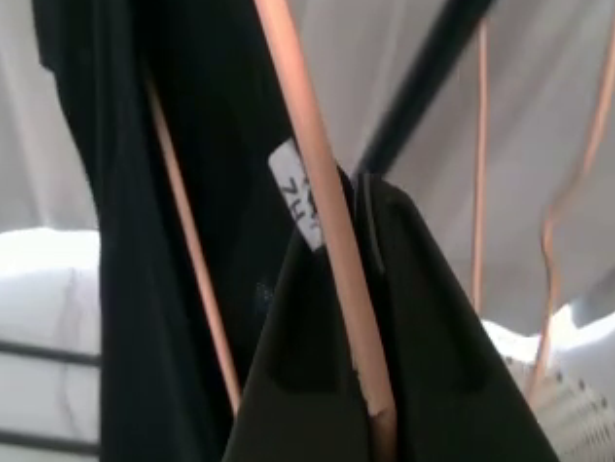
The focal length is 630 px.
Input: Depth to the point at 508,55, please. I need it in cm.
Output: 66.6
Input: Depth to the point at 12,308, please. I need it in cm.
Output: 108.1
Input: Depth to the point at 34,353, please. I need it in cm.
Output: 105.8
Input: Depth to the point at 518,39, please. I need it in cm.
Output: 64.7
Input: Depth to the point at 610,32, please. I need it in cm.
Output: 60.7
Input: Depth to the point at 594,363, please. I need it in cm.
Output: 129.3
Input: Distance between the point at 508,55 and the point at 610,32 please
I need it in cm.
Output: 10.0
Input: What's the z-distance of the point at 390,145 from the camera (cm)?
Output: 39.2
